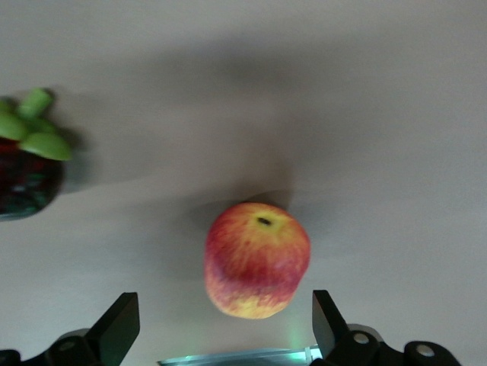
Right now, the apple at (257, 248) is three centimetres from the gripper tips.
